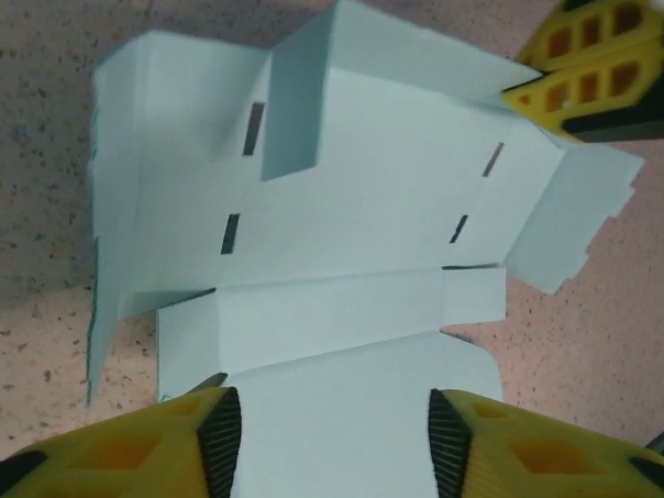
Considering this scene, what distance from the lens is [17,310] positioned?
158 mm

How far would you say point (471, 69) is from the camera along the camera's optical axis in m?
0.159

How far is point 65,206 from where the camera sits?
6.72 inches

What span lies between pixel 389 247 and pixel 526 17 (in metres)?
0.275

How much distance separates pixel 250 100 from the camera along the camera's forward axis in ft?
0.464

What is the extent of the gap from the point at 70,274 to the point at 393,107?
14.8 centimetres

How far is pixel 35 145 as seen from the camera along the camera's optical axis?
0.550 feet

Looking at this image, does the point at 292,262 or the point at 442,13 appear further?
the point at 442,13

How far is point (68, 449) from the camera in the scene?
0.064 metres

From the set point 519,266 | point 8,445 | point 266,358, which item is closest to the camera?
point 8,445

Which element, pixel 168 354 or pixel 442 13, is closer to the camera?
pixel 168 354

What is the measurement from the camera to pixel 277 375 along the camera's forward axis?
21.0 centimetres

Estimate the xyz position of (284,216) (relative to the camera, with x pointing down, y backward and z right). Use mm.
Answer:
(-15, -189, -21)

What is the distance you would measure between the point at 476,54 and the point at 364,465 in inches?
8.05

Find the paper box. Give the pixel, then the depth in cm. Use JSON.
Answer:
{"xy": [362, 210], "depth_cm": 21.2}

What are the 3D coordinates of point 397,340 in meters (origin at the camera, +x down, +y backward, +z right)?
(0.054, -0.253, 0.039)

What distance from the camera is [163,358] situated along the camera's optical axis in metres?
0.183

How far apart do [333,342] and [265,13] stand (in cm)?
18.1
